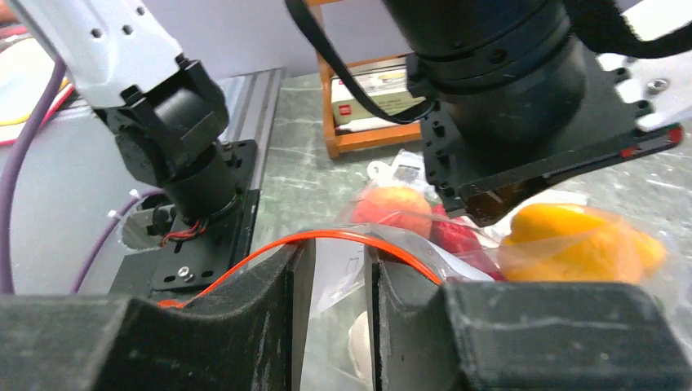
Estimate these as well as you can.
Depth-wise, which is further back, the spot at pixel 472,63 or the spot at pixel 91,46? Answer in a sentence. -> The spot at pixel 91,46, it's more distant.
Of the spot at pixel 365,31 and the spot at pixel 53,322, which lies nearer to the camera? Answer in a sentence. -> The spot at pixel 53,322 is closer to the camera.
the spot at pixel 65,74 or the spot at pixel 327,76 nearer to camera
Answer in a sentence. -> The spot at pixel 65,74 is nearer the lens.
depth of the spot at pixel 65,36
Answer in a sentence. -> Its depth is about 216 mm.
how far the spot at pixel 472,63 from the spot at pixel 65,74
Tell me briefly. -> Looks like 267 mm.
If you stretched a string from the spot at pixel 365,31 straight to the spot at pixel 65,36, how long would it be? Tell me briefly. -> roughly 375 mm
